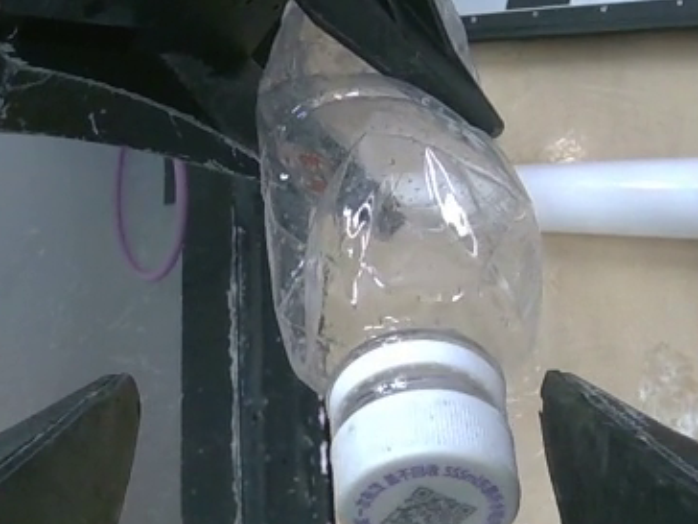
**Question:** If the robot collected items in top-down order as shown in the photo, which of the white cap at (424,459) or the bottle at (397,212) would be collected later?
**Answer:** the white cap

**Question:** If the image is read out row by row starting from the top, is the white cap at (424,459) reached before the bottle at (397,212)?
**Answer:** no

